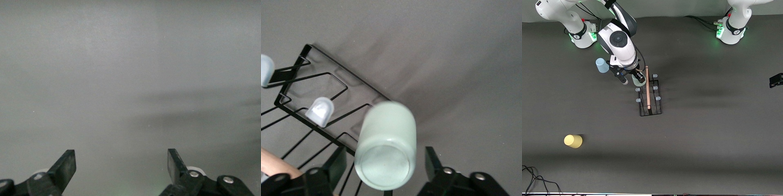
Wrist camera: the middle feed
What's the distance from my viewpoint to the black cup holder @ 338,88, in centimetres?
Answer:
28.9 centimetres
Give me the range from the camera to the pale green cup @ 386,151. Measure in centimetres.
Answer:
13.2 centimetres
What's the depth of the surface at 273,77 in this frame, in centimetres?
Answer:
27.8 centimetres
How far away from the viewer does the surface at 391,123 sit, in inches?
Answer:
5.9 inches
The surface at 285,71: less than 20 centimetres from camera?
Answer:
no
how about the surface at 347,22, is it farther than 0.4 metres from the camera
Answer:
no
